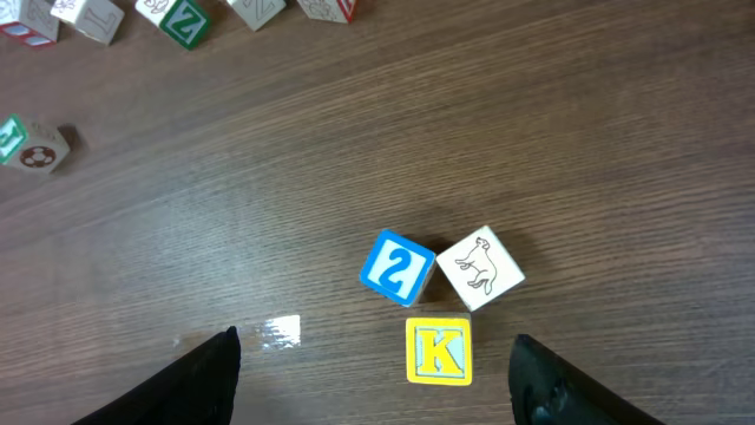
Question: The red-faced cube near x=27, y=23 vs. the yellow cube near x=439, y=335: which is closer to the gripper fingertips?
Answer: the yellow cube

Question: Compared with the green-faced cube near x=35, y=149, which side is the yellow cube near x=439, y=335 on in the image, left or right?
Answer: right

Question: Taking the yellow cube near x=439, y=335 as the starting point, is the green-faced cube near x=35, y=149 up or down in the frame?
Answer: up

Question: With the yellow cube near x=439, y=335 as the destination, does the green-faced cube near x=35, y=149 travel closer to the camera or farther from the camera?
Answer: closer

